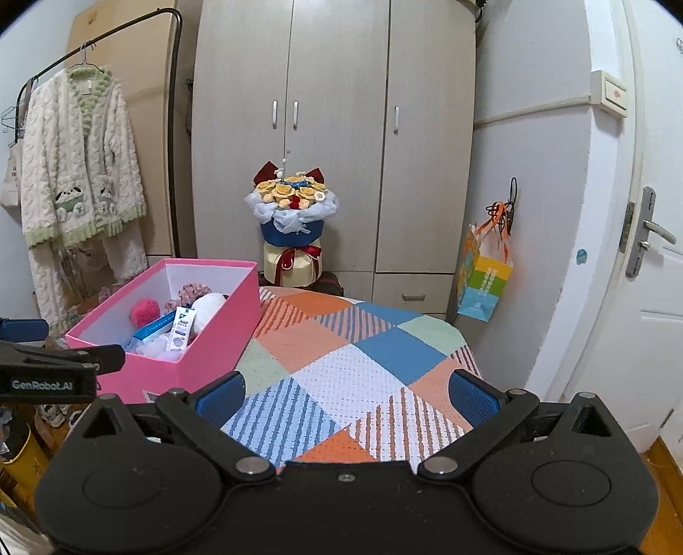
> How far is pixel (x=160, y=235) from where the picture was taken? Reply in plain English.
The range from the camera to pixel (x=160, y=235) is 121.0 centimetres.
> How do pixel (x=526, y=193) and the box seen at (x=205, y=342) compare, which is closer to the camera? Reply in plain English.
Between pixel (x=526, y=193) and the box seen at (x=205, y=342), the lens is nearest to the box seen at (x=205, y=342).
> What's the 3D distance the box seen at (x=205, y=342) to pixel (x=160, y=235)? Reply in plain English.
The direct distance between the box seen at (x=205, y=342) and pixel (x=160, y=235) works out to 112.6 centimetres.
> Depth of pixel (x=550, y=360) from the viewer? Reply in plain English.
Seen from the camera, pixel (x=550, y=360) lies at a depth of 68.5 centimetres.
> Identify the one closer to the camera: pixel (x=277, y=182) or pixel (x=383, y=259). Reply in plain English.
Of pixel (x=277, y=182) and pixel (x=383, y=259), the shallower in depth is pixel (x=277, y=182).
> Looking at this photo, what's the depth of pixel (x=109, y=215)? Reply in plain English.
The depth of pixel (x=109, y=215) is 92.3 centimetres.
